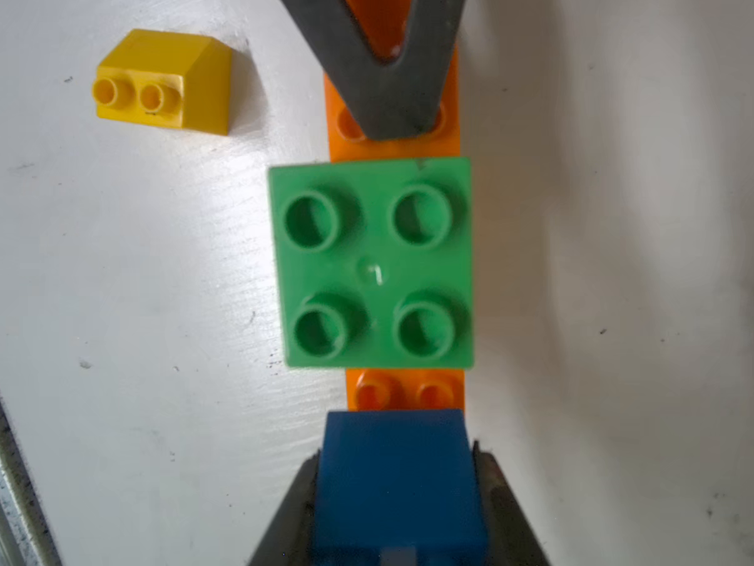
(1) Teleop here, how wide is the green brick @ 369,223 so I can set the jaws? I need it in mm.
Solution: 38 millimetres
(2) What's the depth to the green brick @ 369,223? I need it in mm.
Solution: 80 millimetres
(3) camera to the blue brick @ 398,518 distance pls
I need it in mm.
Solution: 75 millimetres
